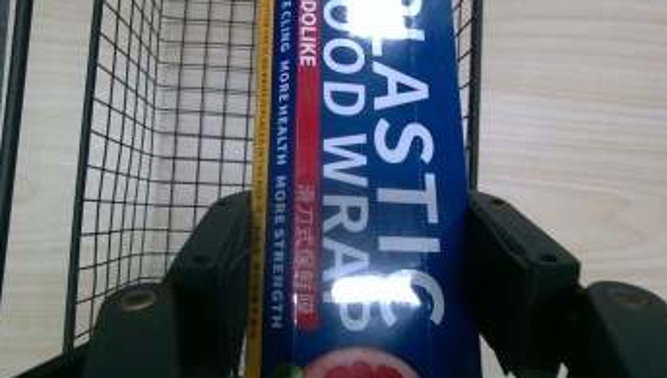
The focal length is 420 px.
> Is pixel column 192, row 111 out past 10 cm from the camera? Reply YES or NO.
YES
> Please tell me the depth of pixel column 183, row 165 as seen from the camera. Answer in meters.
0.229
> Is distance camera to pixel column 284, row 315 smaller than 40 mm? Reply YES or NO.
NO
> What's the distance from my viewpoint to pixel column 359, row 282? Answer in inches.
3.2
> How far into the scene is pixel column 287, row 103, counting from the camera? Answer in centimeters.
8.9
